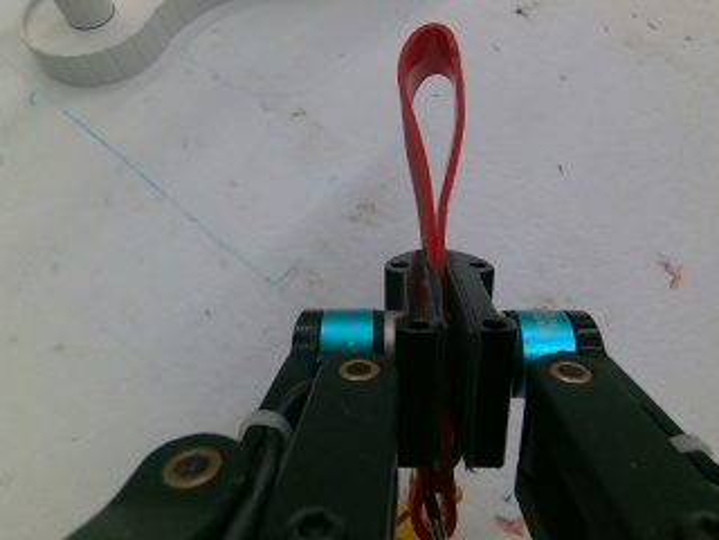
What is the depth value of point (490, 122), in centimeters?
Roughly 19.2 centimeters.
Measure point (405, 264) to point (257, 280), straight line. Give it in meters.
Straight line: 0.073 meters.
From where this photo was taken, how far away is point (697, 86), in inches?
It's about 7.6 inches away.
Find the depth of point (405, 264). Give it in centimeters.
About 11.1 centimeters from the camera.
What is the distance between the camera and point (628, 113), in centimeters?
19.0 centimeters from the camera.
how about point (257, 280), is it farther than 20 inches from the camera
no
